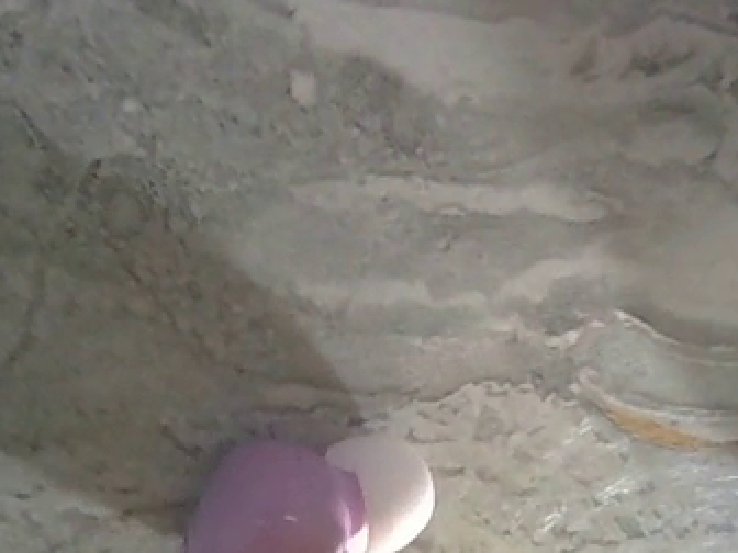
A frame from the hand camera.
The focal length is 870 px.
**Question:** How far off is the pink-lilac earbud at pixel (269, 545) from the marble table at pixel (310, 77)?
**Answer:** 1.7 inches

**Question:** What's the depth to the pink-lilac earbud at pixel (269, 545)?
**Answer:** 3.2 inches

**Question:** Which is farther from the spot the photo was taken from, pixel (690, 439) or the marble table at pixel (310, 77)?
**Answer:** pixel (690, 439)

